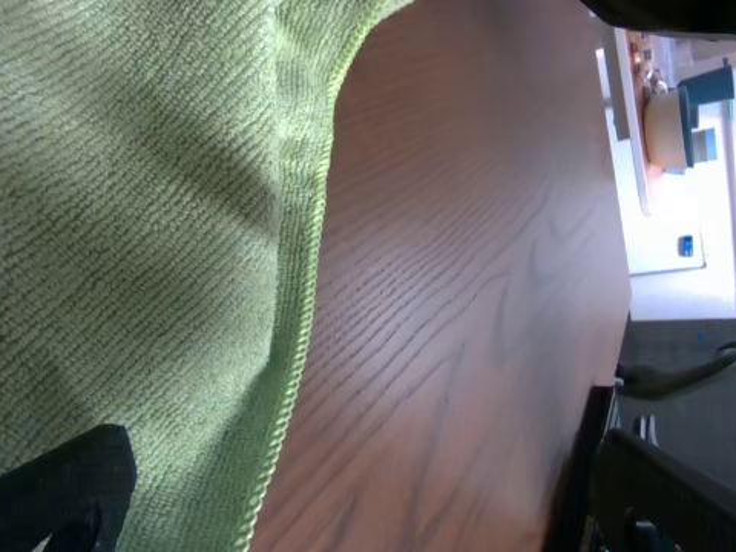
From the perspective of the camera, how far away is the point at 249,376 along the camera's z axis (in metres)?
0.14

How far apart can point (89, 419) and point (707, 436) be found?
383.9 centimetres

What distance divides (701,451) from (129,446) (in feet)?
12.62

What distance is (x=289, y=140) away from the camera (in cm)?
16.1

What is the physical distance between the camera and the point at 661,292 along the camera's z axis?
3.43 metres

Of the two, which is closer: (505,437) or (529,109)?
(505,437)

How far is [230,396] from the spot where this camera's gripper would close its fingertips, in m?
0.05

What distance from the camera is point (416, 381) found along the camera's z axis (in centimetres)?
22.8

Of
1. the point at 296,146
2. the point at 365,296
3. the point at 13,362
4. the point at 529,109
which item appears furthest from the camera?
the point at 529,109

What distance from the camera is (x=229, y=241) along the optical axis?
0.13 m

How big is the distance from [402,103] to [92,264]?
0.549 ft

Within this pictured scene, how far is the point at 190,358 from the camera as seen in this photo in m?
0.12

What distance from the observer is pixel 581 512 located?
1.288ft

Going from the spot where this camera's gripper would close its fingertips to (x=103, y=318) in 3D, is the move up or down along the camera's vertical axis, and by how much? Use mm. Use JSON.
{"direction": "up", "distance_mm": 24}

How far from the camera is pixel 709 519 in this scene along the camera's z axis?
0.07m

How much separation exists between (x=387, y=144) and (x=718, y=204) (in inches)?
144.48

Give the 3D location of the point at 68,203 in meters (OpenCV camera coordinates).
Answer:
(-0.065, -0.016, 0.106)

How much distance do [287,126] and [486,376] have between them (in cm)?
19.8

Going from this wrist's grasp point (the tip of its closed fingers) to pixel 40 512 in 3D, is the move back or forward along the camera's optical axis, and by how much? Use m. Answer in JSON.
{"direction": "back", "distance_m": 0.027}

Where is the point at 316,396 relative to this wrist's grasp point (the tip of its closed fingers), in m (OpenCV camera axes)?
(-0.015, 0.008, 0.077)

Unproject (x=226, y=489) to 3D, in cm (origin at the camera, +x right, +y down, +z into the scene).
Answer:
(-3.7, 5.5, 12.7)

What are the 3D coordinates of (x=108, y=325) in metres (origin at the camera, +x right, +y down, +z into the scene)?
(-0.058, 0.011, 0.110)

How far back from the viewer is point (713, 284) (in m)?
3.28

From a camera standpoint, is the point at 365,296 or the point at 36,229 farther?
the point at 365,296

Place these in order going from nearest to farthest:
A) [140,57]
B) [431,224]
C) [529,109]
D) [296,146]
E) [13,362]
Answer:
1. [13,362]
2. [140,57]
3. [296,146]
4. [431,224]
5. [529,109]

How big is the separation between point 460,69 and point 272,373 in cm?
23.1

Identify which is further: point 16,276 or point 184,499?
point 184,499
